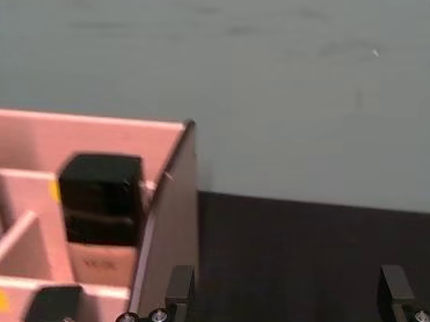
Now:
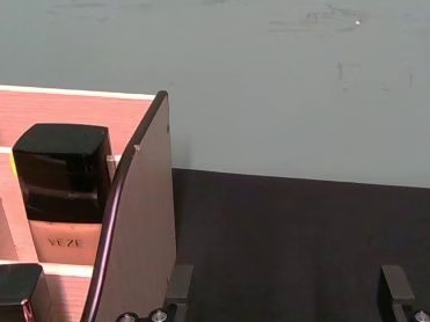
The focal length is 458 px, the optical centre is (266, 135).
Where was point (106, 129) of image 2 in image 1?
[139, 157]
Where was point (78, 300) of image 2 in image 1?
[113, 319]
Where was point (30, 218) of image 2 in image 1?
[70, 240]
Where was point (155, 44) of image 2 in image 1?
[180, 72]
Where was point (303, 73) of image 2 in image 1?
[320, 100]
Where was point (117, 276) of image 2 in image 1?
[150, 296]
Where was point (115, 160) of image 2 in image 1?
[147, 186]
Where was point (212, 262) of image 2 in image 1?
[233, 283]
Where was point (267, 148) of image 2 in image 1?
[284, 172]
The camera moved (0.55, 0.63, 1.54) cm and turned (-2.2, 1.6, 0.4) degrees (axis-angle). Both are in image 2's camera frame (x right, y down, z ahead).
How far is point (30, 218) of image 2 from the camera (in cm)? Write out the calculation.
In image 1: (70, 240)
Lens distortion: small
With the camera's turn undone = (70, 240) rotated by (2.2, -1.6, -0.4) degrees = (57, 224)
Disparity in x = 57 - 30 = 27 px
Pixels from centre = 57 - 266 = -209 px
Depth = (focal length * move right - pixels from centre * move ahead) / disparity = (458 * 0.55 - (-209) * 1.54) / 27 = (251.9 - (-321.86)) / 27 = 573.76 / 27 = 21.3 cm
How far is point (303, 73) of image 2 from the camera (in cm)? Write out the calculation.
In image 1: (320, 100)
Lens distortion: small
With the camera's turn undone = (320, 100) rotated by (2.2, -1.6, -0.4) degrees = (307, 82)
Disparity in y = 82 - 73 = 9 px, too small to triangulate
Depth ≈ 40.8 cm
